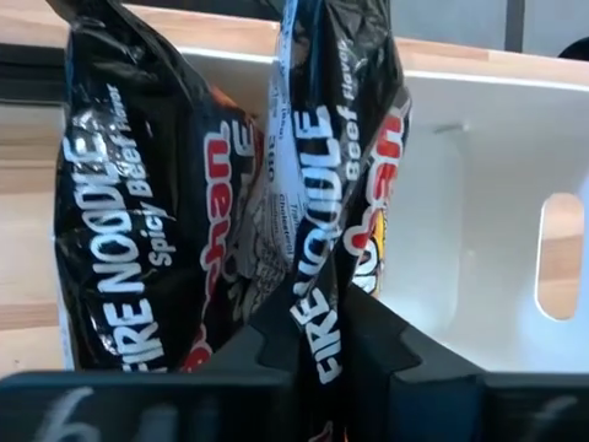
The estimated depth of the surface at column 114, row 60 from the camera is 7.7 cm.
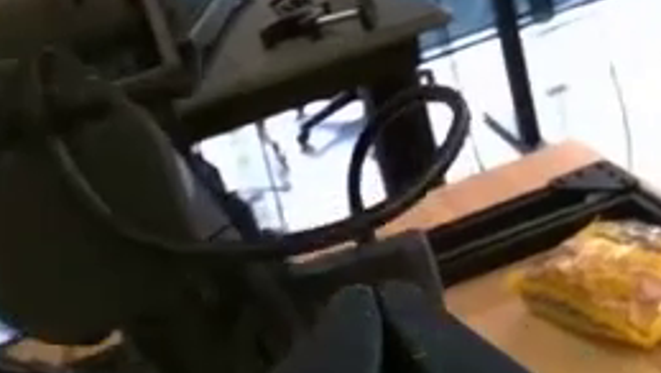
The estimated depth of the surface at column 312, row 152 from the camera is 344.6 cm.
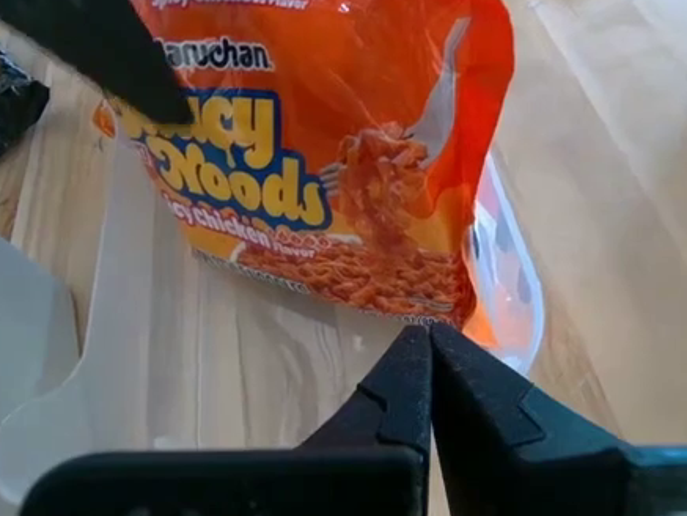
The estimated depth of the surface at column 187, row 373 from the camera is 22.1 cm.
